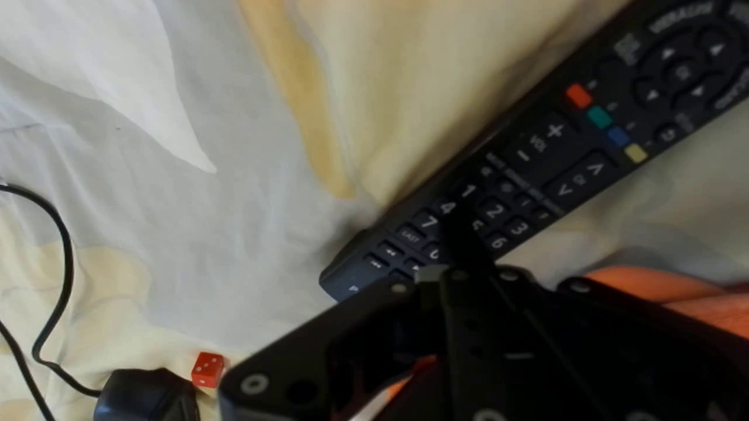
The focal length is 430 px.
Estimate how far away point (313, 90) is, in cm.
17.4
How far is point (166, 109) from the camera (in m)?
0.198
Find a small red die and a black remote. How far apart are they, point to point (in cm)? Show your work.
Small red die: pixel (209, 364), depth ≈ 27.9 cm
Black remote: pixel (653, 78), depth ≈ 12.9 cm
Offset in the image plane ≈ 23.7 cm
Depth offset = 27.9 - 12.9 = 15.0 cm
Total distance = √(offset in the image plane² + depth offset²) = √(23.7² + 15.0²) = 28.0 cm
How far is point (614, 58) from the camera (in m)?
0.126
